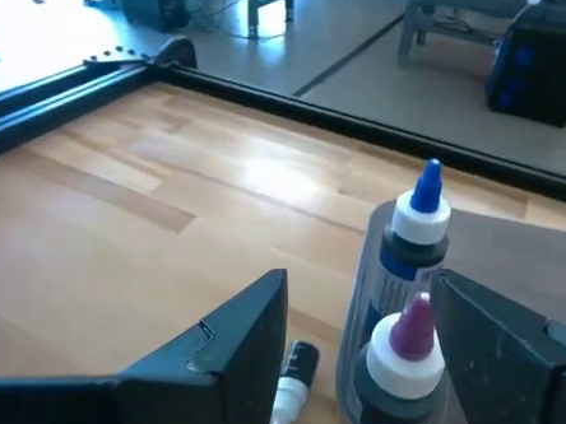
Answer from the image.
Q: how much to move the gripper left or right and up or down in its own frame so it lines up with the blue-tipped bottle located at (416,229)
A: right: 0.032 m, then down: 0.020 m
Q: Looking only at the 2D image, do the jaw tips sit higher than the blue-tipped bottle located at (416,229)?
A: no
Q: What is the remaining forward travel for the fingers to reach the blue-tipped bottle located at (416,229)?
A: 0.096 m
